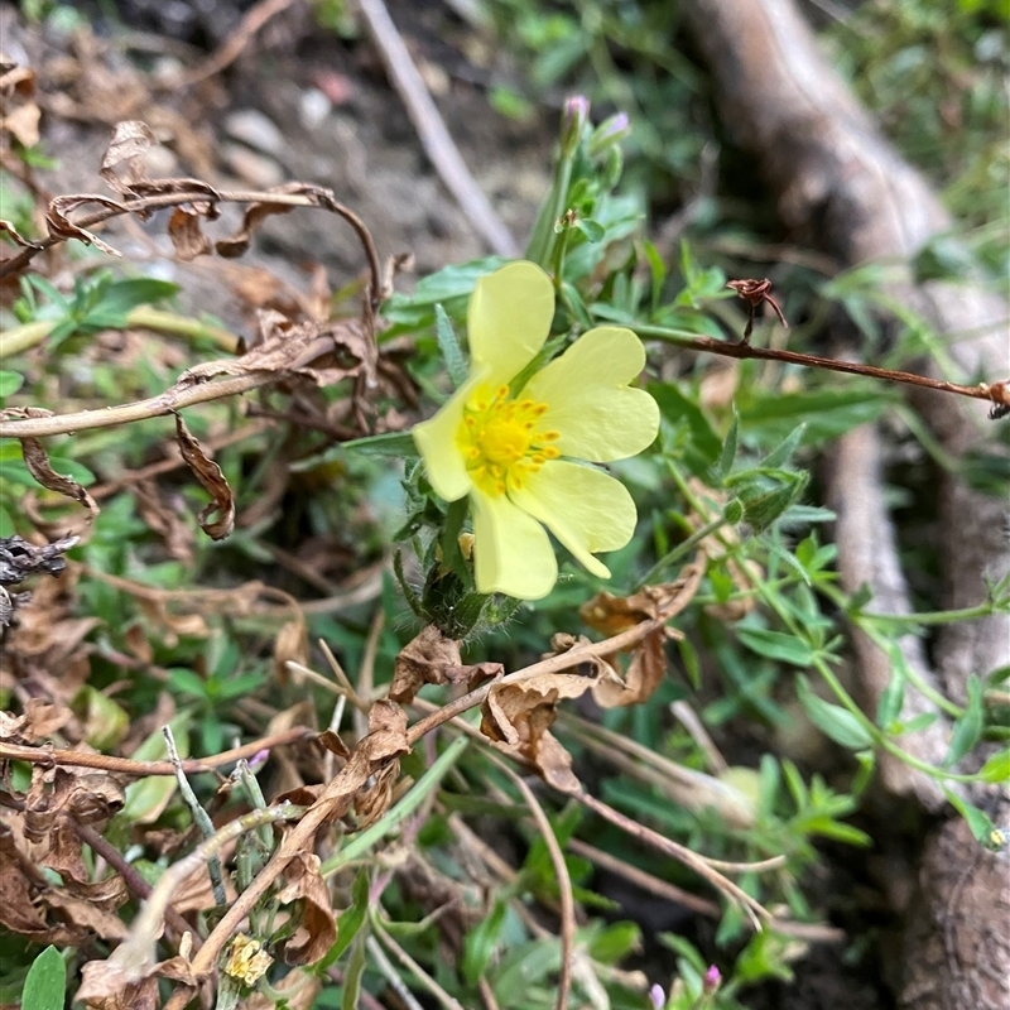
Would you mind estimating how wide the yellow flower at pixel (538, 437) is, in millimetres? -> 24 millimetres
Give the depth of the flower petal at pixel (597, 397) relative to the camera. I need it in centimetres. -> 9.8 centimetres
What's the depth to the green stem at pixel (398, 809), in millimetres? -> 102 millimetres
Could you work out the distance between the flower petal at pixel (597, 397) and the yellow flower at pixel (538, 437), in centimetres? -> 0.5 centimetres
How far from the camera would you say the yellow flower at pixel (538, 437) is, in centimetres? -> 9.9 centimetres
